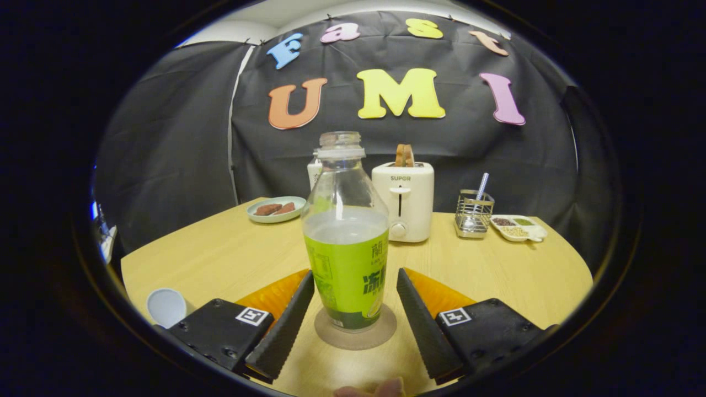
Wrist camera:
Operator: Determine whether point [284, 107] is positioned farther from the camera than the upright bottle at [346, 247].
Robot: yep
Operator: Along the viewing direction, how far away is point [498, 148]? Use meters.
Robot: 0.477 m
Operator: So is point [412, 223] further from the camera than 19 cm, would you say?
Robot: yep
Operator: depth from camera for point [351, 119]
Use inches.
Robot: 24.2 in
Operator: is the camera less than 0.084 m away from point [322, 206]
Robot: nope
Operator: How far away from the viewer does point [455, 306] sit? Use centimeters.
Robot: 7.7 cm
